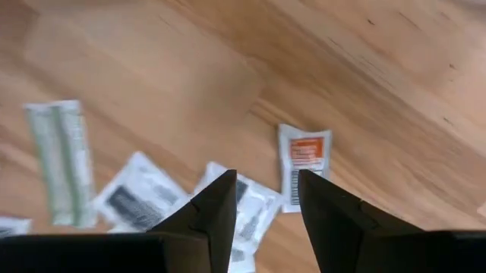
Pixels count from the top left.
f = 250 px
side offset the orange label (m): 0.03 right
